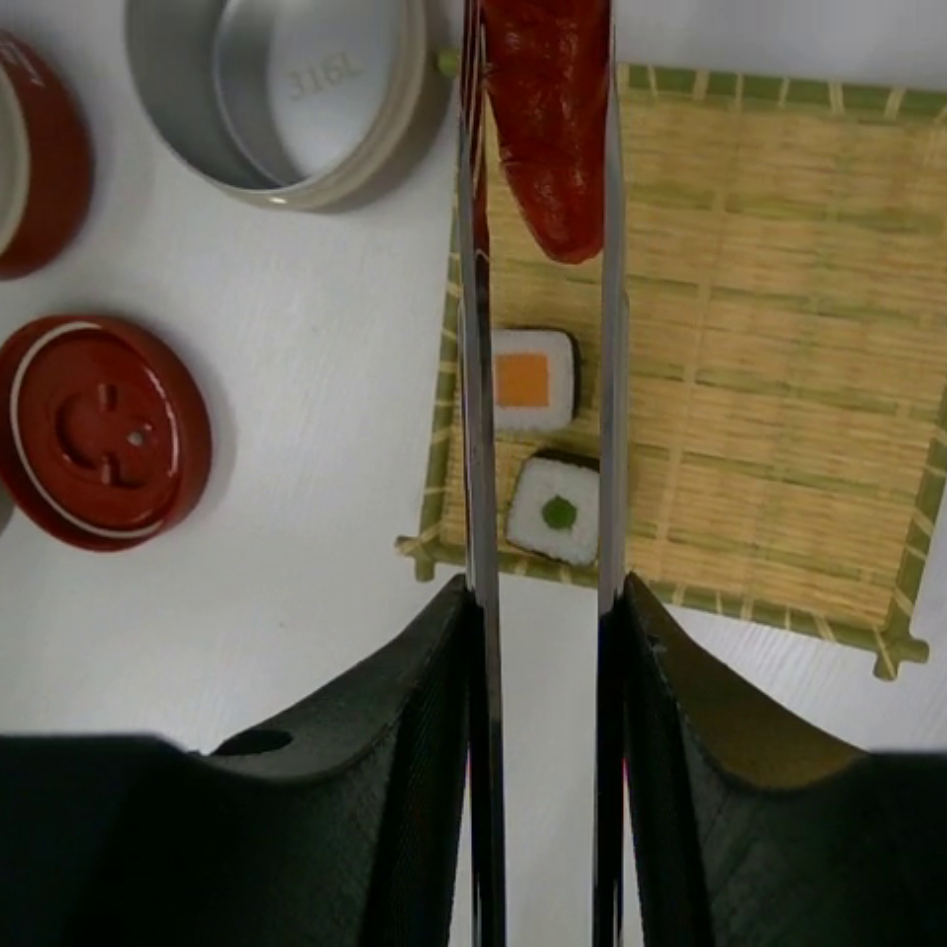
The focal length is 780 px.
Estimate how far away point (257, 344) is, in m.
0.361
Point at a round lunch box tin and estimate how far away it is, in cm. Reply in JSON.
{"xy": [292, 99], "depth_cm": 33.0}
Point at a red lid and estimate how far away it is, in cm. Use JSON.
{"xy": [95, 413], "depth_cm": 38.3}
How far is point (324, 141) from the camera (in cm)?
33.1
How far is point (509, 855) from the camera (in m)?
0.397
